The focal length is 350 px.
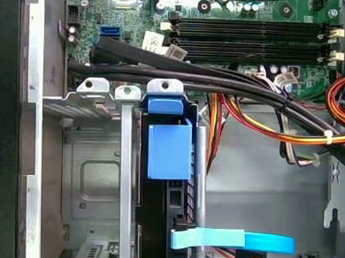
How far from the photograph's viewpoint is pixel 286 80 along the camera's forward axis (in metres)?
0.308

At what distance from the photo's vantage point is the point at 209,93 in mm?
259

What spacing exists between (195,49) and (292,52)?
0.285 ft

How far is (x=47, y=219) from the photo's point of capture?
0.819 ft

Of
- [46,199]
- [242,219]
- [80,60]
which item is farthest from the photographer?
[242,219]

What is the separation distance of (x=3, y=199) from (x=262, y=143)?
247mm

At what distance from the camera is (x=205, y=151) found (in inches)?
7.11

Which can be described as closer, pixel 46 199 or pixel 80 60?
pixel 46 199

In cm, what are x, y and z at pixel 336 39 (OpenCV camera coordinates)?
(14.5, -7.9, 31.5)

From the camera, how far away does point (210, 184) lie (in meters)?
0.328

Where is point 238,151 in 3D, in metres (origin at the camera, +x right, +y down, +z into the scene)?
(0.062, 0.021, 0.332)

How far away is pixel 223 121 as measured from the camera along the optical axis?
1.064 feet

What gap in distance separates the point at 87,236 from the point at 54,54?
162 millimetres

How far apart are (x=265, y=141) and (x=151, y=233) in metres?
0.196

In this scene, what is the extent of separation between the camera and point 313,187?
0.337 metres

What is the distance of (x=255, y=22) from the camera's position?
314 millimetres

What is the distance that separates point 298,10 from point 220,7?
2.84 inches

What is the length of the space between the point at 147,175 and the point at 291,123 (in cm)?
14.4

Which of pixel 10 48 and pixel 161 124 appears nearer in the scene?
pixel 10 48

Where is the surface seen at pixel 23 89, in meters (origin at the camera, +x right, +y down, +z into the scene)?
(-0.065, -0.017, 0.150)

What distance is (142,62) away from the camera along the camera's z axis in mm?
244

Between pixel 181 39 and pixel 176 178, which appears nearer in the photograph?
pixel 176 178

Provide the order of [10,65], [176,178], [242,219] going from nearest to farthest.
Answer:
1. [10,65]
2. [176,178]
3. [242,219]
